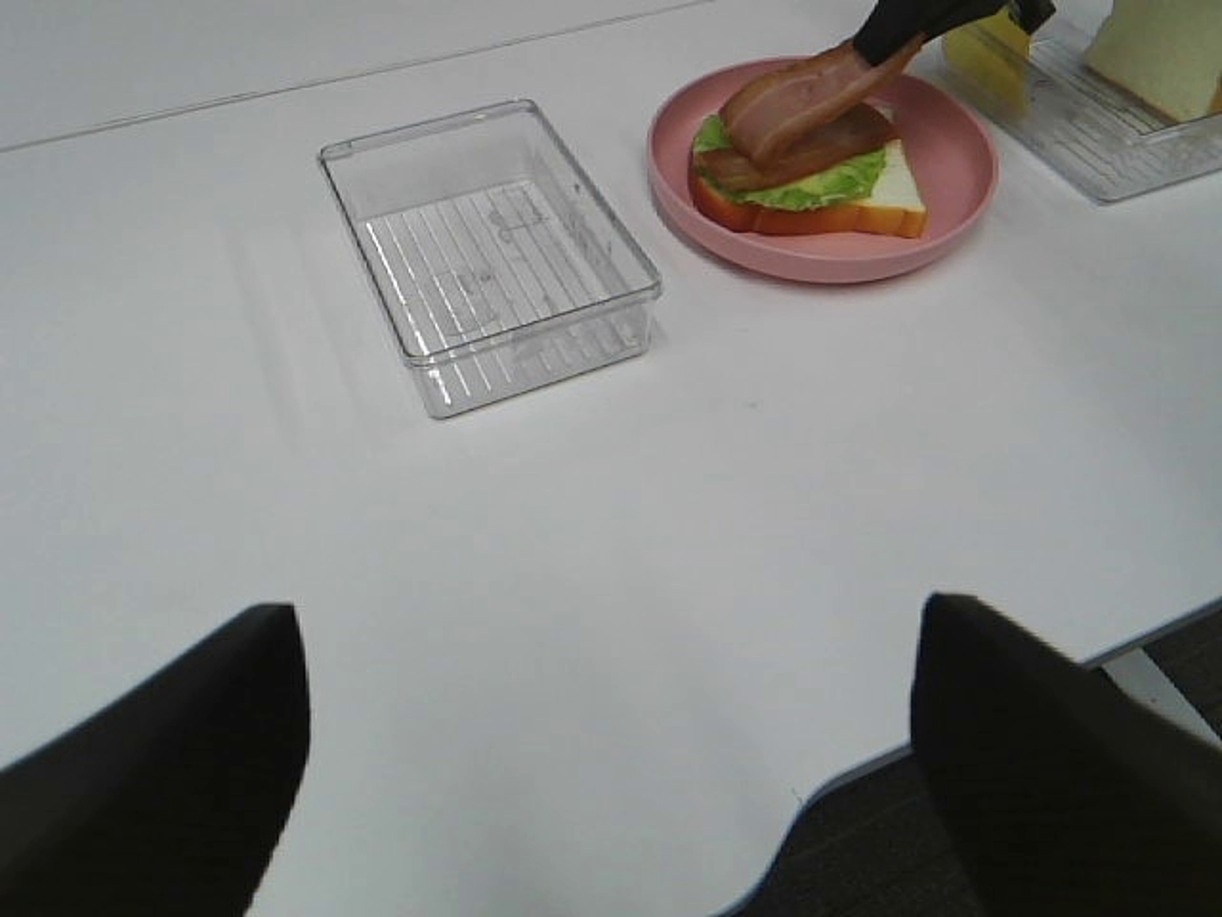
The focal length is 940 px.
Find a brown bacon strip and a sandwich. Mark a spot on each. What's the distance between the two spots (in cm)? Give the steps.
Brown bacon strip: pixel (808, 94), depth ≈ 53.8 cm
Sandwich: pixel (842, 180), depth ≈ 55.6 cm
Difference across the image ≈ 5.0 cm
Depth difference = 55.6 - 53.8 = 1.8 cm
Distance = √(difference across the image² + depth difference²) = √(5.0² + 1.8²) = 5.3 cm
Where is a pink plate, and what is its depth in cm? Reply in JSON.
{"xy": [951, 157], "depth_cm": 58.8}
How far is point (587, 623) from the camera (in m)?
0.397
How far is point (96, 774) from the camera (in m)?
0.079
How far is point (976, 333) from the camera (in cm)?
51.2
